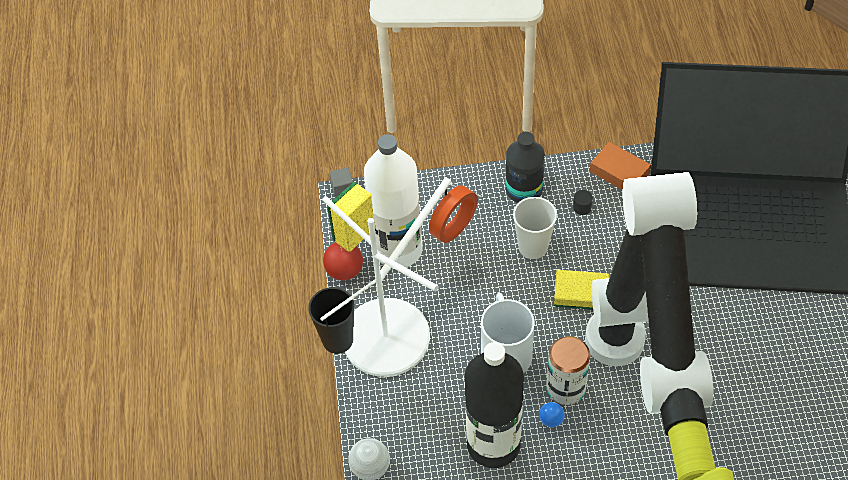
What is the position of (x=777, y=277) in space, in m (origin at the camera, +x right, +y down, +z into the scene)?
(0.616, 0.065, 2.263)

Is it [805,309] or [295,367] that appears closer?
[805,309]

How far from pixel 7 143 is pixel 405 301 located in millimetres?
1871

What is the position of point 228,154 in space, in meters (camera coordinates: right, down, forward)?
(-0.547, -0.239, 3.638)

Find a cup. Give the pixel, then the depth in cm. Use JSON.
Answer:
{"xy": [534, 226], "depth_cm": 232.5}

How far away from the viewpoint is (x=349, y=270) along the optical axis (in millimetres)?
2266

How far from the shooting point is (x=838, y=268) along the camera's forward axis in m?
2.268

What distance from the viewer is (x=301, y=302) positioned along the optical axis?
335.9cm

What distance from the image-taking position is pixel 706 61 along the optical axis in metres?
3.755

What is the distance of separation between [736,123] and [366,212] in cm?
73.3

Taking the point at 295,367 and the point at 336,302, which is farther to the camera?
the point at 295,367

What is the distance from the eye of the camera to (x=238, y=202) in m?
3.544

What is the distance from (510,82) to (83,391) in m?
1.465

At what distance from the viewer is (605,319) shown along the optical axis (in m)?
2.079

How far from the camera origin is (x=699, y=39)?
12.477 ft

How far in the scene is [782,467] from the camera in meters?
2.080

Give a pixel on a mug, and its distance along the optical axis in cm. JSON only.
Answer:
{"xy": [509, 329], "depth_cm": 221.7}

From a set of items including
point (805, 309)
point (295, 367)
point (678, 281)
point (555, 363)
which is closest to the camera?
point (678, 281)

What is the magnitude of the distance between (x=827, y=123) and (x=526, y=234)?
58.3 cm
